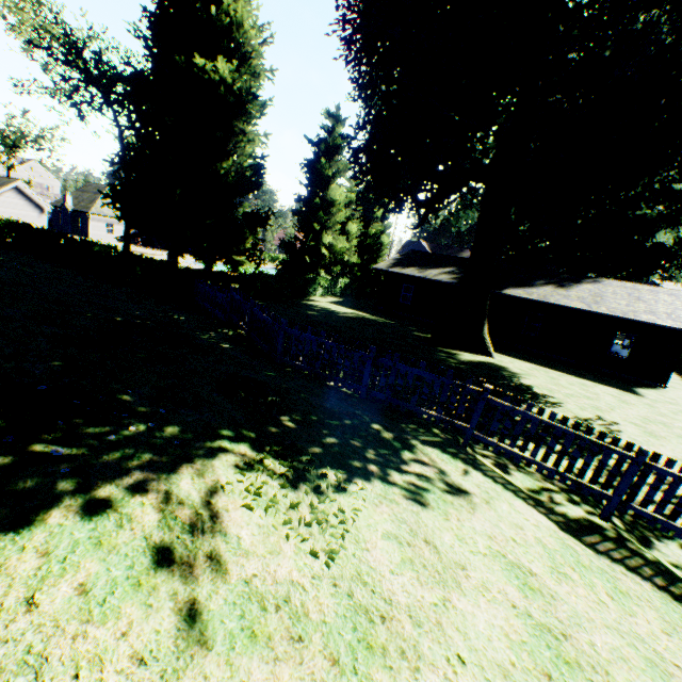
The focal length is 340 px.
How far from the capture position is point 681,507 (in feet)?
18.0

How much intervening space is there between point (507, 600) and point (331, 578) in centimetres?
195

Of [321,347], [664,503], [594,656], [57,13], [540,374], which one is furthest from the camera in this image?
[57,13]

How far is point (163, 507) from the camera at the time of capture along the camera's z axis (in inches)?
124

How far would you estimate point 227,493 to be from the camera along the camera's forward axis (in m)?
3.61

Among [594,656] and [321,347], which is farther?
[321,347]

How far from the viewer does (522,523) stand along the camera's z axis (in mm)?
4961

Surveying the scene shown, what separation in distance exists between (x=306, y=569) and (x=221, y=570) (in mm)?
745

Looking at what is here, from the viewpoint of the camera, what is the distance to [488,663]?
109 inches

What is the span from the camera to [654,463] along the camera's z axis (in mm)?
5570

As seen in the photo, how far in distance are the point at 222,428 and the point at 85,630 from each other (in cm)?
272

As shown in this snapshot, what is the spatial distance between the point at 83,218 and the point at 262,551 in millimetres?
59125

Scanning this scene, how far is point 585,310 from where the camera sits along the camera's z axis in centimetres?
2088

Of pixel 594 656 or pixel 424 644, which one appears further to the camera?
pixel 594 656

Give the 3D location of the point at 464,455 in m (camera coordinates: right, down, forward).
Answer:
(2.35, 2.18, 6.50)

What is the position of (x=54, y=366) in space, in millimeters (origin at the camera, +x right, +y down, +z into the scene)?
(-4330, 379, 5160)

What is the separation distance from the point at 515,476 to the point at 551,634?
3762 mm

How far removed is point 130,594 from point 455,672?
2.48 m

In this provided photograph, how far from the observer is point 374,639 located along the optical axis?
8.76ft

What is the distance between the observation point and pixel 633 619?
4145mm

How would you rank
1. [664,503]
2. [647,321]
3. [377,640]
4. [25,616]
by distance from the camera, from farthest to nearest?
[647,321] → [664,503] → [377,640] → [25,616]

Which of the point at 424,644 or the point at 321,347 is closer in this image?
the point at 424,644

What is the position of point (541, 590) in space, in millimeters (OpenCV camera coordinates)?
(2241, 2788, 3805)
